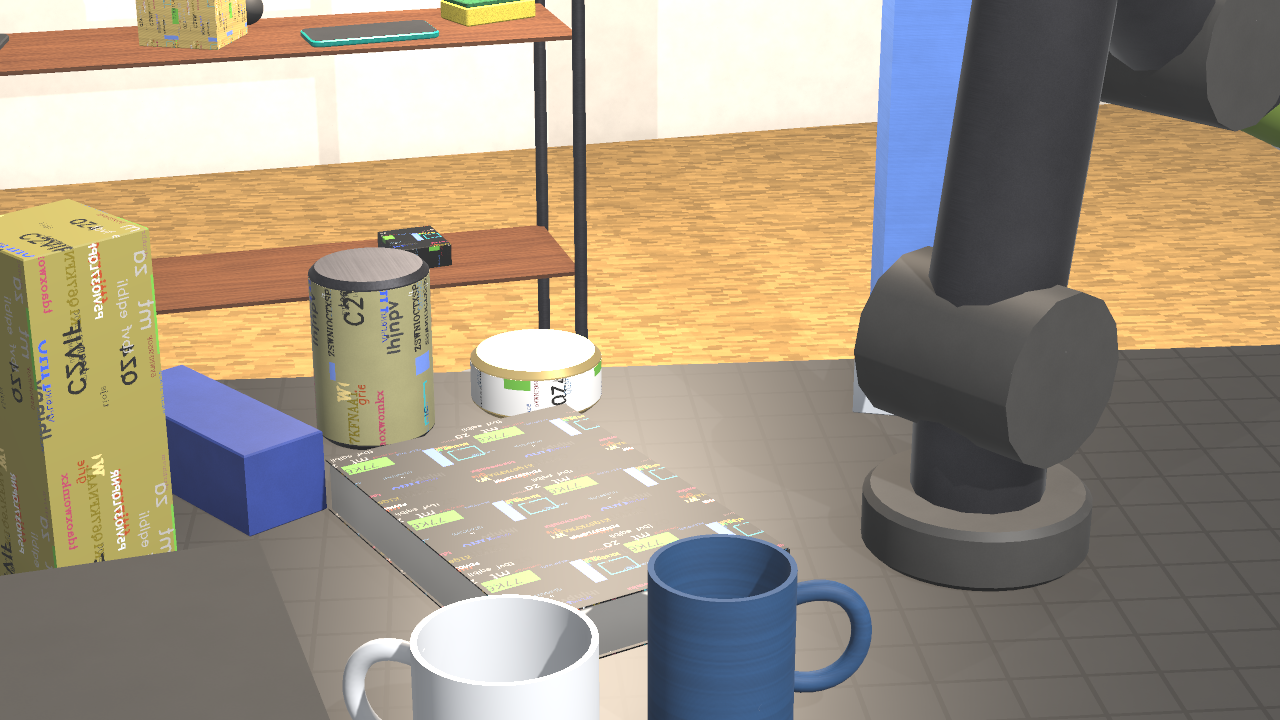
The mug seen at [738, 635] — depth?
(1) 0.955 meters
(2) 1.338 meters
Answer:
1
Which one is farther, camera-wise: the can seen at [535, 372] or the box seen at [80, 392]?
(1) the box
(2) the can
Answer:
2
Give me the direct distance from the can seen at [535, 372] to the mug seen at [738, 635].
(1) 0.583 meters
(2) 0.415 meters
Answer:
2
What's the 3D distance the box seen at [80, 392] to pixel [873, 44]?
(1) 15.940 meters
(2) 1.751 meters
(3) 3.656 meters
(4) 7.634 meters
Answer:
3
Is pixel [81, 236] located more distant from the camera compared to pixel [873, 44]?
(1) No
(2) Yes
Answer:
1
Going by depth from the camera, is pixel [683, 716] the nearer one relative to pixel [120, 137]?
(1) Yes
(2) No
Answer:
1
